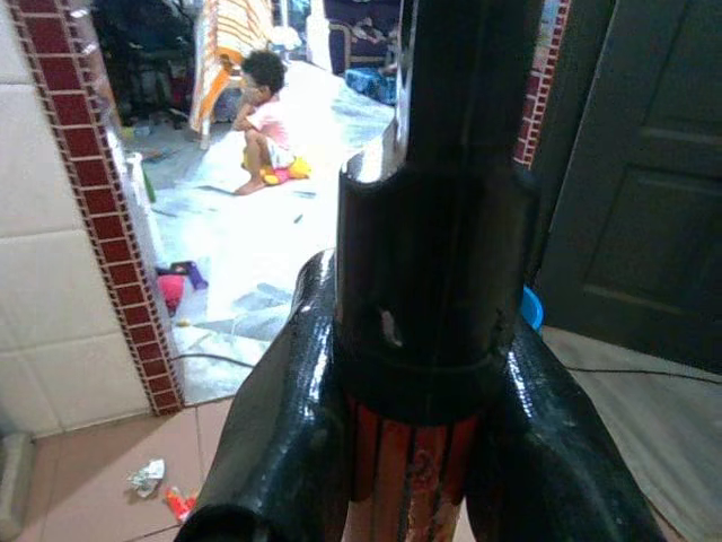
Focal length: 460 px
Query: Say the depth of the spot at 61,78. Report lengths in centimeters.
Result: 66.2cm
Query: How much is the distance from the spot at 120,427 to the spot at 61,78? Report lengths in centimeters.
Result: 72.6cm
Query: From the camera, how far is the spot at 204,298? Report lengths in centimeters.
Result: 140.8cm
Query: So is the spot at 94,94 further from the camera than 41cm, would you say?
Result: yes
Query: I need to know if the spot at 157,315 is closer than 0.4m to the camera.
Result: no
